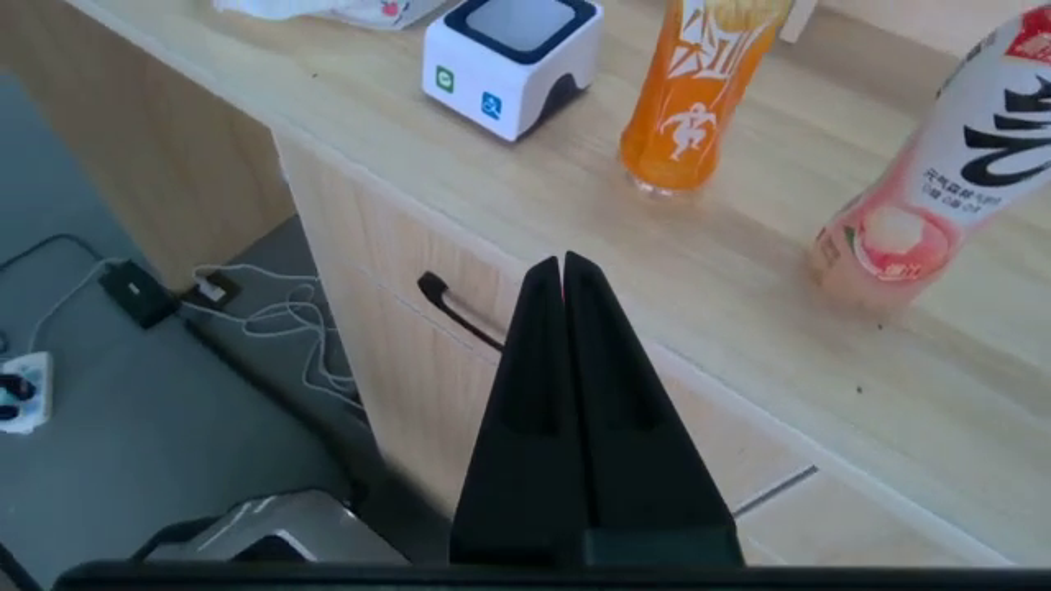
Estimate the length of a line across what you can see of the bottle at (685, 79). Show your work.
Physical span ≈ 5.9 cm
Opposite edges: (652, 64), (736, 103)
Span in the image = √((736 - 652)² + (103 - 64)²) = 93 px
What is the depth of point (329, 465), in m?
1.246
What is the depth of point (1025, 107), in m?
0.224
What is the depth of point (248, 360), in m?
1.374
